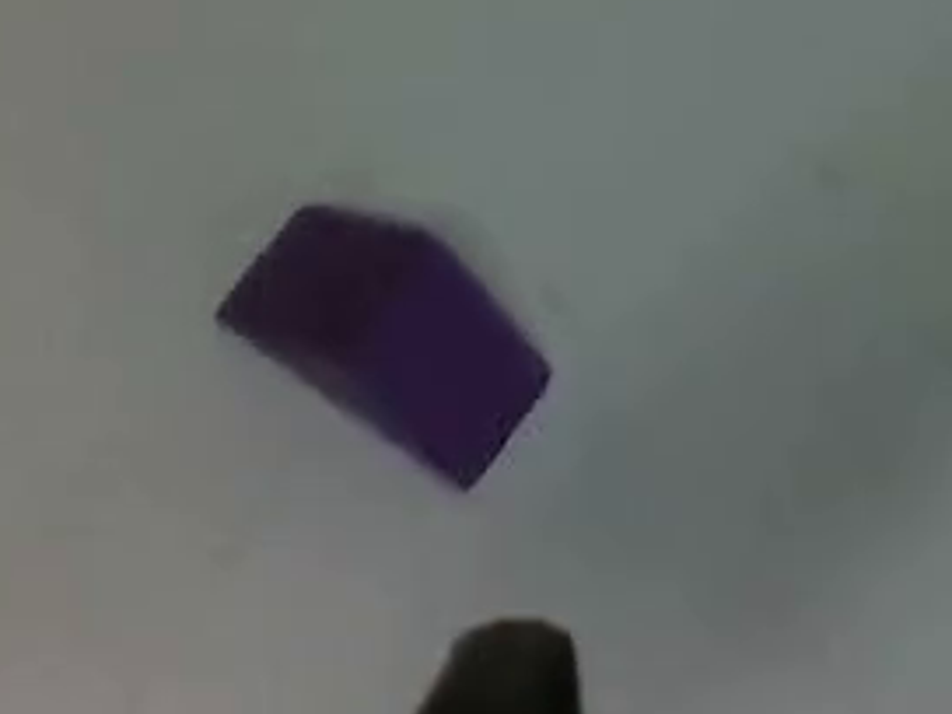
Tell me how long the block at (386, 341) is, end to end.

2.3 in

